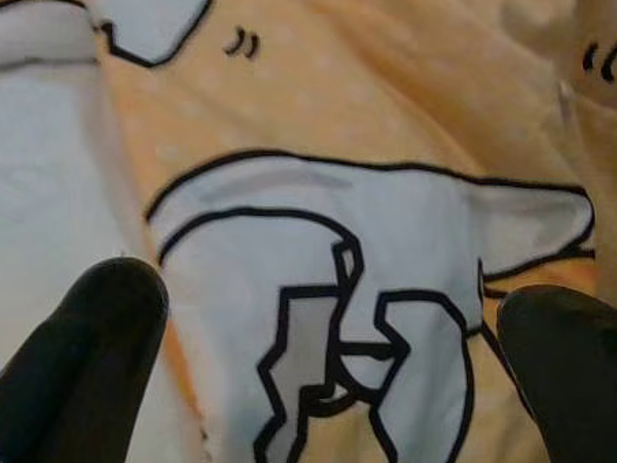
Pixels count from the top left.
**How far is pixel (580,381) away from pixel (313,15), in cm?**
27.2 centimetres

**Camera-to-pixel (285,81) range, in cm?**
29.5 centimetres

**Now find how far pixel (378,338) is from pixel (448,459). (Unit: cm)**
7.8 centimetres

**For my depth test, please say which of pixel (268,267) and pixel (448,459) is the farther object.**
pixel (448,459)

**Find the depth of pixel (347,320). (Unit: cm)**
22.8 centimetres

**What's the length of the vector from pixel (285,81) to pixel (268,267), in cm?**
12.0 centimetres

